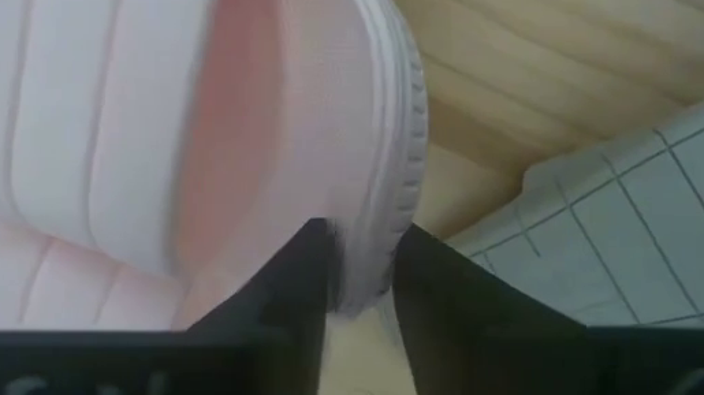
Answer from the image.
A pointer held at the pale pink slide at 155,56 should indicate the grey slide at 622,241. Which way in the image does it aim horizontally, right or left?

Right

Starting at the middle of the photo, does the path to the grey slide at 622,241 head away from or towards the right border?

Towards

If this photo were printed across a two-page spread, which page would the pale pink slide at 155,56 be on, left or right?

Left

